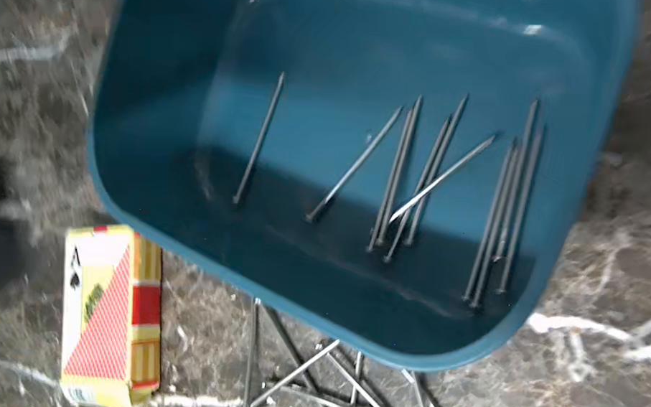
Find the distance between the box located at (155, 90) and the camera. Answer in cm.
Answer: The camera is 30.1 centimeters from the box located at (155, 90).
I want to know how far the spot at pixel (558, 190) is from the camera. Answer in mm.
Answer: The depth is 204 millimeters.
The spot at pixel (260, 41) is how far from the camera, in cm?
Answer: Close to 31.5 centimeters.
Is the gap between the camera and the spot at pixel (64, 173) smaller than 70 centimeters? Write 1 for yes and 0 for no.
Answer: 1
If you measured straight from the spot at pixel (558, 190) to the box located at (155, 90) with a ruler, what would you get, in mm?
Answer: It's about 223 millimeters.
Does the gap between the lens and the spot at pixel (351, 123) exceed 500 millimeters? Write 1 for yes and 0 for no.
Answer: 0
